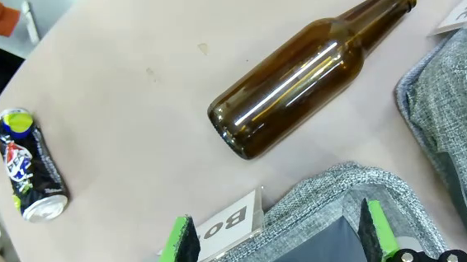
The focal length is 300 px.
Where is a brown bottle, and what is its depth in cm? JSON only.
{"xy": [308, 74], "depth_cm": 19.7}
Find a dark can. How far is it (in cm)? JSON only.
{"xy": [30, 166], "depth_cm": 27.4}
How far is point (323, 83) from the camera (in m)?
0.199
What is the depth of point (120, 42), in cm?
30.0
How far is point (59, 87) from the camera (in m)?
0.320
